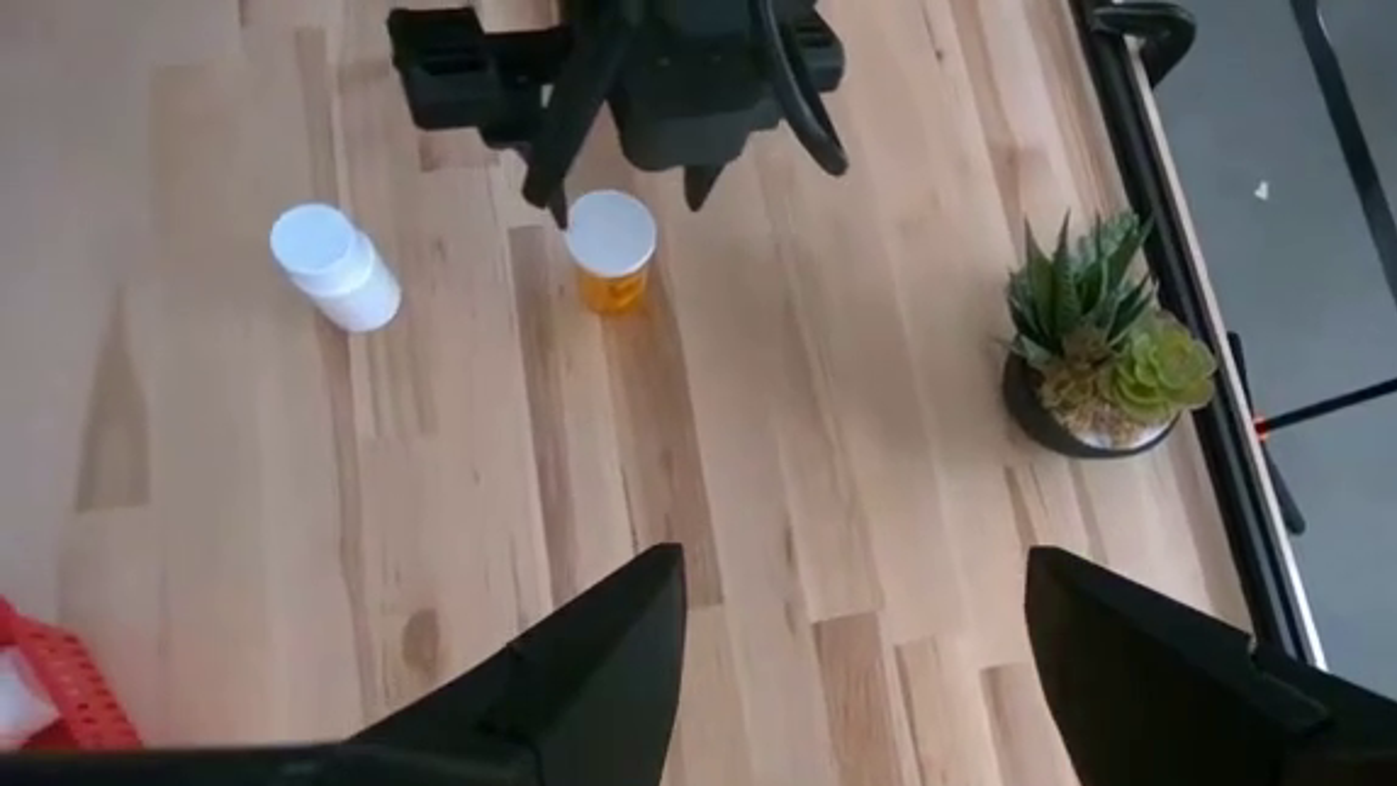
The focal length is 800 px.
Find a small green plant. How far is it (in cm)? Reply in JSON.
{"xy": [1123, 363], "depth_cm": 42.2}
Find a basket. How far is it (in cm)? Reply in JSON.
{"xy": [93, 726], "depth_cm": 33.3}
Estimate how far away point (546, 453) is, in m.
0.428
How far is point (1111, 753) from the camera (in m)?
0.084
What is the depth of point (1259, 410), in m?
1.548
